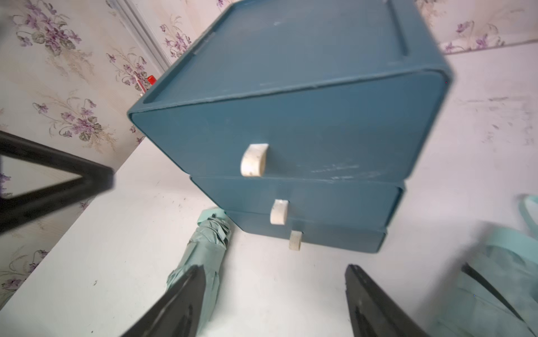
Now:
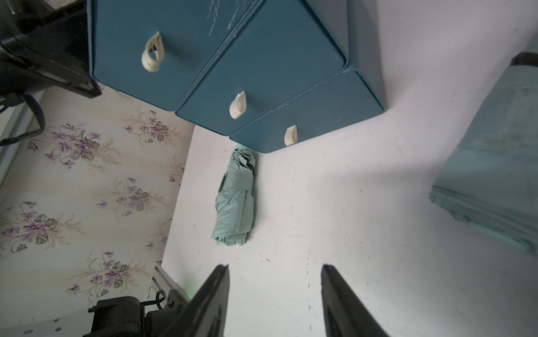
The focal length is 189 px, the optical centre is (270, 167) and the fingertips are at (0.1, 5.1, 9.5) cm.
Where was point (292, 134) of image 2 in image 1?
[298, 241]
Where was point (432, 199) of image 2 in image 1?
out of view
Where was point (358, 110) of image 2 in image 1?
[360, 246]
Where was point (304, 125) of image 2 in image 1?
[310, 236]
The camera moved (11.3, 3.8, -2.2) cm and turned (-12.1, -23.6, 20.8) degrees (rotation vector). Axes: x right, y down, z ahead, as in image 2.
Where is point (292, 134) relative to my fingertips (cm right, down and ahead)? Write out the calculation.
Match in image 1: (298, 241)
Lens distortion: small
Corrected for the turn = (298, 241) rotated by (12.1, 23.6, -20.8) degrees = (405, 176)
Shift in x = 405 − 292 = 113 px
Pixels from centre = 405 − 270 = 135 px
Depth = (focal length × move right − pixels from centre × move ahead) / shift = (189 × 11.3 − 135 × (-2.2)) / 113 = (2135.7 − (-297)) / 113 = 2432.7 / 113 = 21.5 cm
Right of the camera ≈ 2.5 cm
Down from the camera ≈ -3.5 cm
Offset = (right, down, depth) − fingertips = (2.5, -3.5, 21.5) − (0.1, 5.1, 9.5) = (2.4, -8.6, 12.0) cm
Between the fingers? no
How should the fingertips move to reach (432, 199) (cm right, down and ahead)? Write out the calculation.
Match in image 1: out of view, so can't triangulate
Estimated depth ≈ 13.3 cm
Right of the camera ≈ 11.4 cm
Down from the camera ≈ 2.1 cm
Offset = (right, down, depth) − fingertips = (11.4, 2.1, 13.3) − (0.1, 5.1, 9.5) = (11.3, -3.0, 3.8) cm
Between the fingers? no
